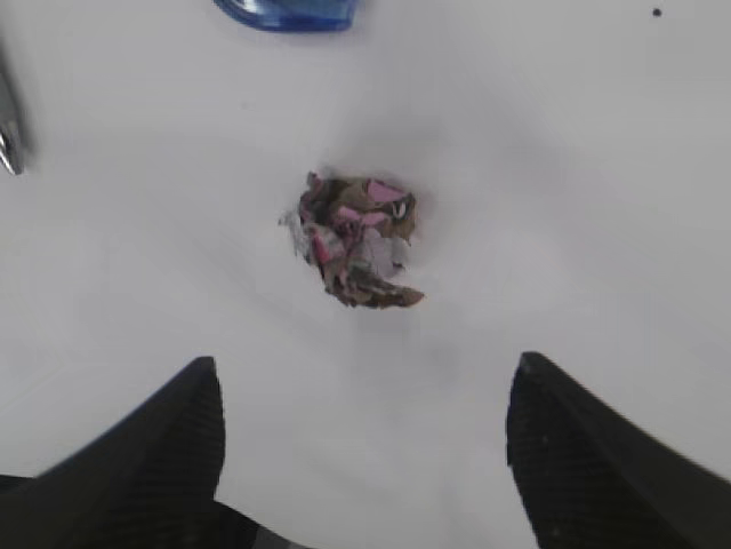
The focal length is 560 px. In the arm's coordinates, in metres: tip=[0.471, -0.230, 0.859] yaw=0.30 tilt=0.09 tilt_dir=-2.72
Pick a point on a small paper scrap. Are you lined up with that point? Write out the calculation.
Small paper scrap: pixel (346, 223)
Spot straight below the gripper: (374, 274)
Offset right in the picture ≈ -0.009 m
Offset up in the picture ≈ 0.013 m
Picture right, in the arm's axes = (cos(yaw), sin(yaw)) = (cos(0.30), sin(0.30)) = (0.955, 0.296)
Picture up, in the arm's axes = (-sin(yaw), cos(yaw)) = (-0.296, 0.955)
Move = offset right × picture right + offset up × picture up = -0.009 × (0.955, 0.296) + 0.013 × (-0.296, 0.955) = (-0.012, 0.010) m
Target = tip + move = (0.471, -0.230) + (-0.012, 0.010) = (0.459, -0.220) m
Length of the move = √((-0.012)² + 0.010²) = 0.016 m
Lined up (within 0.02 m)? 0.016 < 0.02, so yes
